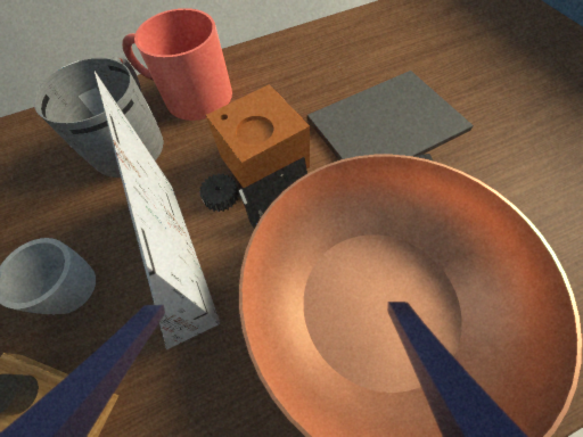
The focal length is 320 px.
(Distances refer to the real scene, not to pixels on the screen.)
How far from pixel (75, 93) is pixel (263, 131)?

207 millimetres

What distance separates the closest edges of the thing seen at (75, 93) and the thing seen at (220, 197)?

74 millimetres

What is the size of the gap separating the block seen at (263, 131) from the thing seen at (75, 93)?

67 millimetres

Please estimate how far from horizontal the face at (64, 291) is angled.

88°

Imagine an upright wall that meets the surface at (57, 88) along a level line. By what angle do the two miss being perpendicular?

90°

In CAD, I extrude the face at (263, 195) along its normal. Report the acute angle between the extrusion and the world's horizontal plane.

14°

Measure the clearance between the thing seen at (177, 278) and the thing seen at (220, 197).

25 millimetres

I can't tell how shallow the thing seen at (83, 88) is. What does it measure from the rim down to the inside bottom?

76 millimetres

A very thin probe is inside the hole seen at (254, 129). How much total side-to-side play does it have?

35 millimetres

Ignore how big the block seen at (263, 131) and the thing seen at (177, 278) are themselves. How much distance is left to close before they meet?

61 millimetres

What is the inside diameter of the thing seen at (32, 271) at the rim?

49 millimetres

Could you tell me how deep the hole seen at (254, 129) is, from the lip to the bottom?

5 millimetres

